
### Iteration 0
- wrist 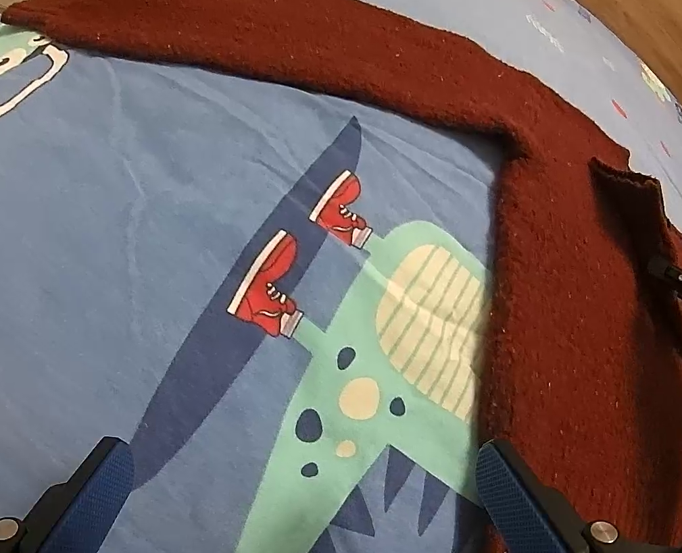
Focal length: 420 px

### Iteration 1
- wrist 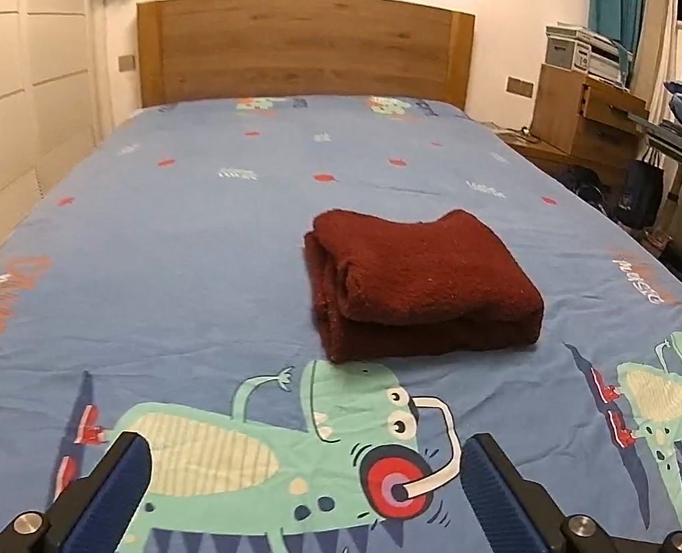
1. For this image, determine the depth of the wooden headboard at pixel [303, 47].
165.0 cm
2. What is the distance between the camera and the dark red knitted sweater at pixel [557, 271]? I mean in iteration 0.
23.1 cm
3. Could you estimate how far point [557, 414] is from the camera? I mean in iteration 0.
19.0 cm
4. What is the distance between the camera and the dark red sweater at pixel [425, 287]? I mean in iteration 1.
38.7 cm
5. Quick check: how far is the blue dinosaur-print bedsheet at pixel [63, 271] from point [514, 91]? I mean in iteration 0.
35.0 cm
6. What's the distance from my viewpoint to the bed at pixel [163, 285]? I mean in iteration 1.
47.7 cm
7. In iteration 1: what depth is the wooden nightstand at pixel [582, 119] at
161.4 cm
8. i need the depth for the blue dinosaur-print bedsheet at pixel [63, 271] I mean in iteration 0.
14.7 cm
